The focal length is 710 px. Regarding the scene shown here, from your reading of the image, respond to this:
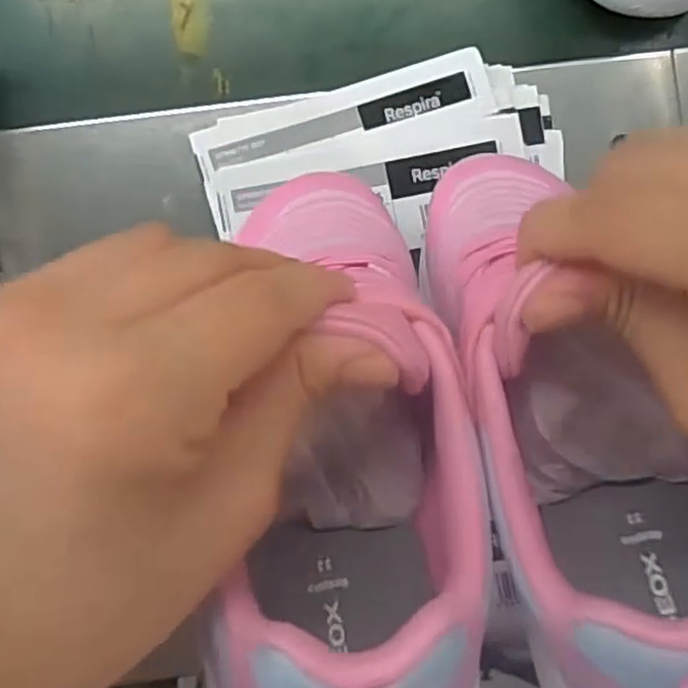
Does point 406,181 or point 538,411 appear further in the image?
point 406,181

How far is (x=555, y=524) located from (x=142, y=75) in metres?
0.290

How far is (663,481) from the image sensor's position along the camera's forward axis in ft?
0.752

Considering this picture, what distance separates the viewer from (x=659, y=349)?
165 millimetres

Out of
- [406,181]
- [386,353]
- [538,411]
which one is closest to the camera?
[386,353]

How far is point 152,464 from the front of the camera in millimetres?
139

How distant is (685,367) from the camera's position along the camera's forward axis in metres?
0.160

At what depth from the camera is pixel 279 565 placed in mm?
232

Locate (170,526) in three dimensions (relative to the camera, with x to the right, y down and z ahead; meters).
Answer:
(-0.033, 0.034, 0.152)

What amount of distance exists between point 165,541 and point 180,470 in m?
0.016

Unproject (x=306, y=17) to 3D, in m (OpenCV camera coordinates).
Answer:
(-0.020, -0.173, 0.353)

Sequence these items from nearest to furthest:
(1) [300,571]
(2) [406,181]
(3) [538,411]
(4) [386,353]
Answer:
(4) [386,353]
(3) [538,411]
(1) [300,571]
(2) [406,181]

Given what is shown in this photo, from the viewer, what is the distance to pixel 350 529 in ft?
0.774

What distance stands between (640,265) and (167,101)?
0.285m

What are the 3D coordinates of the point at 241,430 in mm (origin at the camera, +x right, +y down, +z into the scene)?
(-22, 17, 167)

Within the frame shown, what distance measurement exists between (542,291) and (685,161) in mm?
46

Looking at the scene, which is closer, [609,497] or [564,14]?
[609,497]

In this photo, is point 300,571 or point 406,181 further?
point 406,181

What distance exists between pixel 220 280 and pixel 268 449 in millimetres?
39

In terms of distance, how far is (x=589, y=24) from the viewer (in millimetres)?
340

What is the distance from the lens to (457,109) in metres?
0.322

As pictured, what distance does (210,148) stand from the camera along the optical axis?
1.078ft

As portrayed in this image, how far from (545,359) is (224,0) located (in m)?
0.269
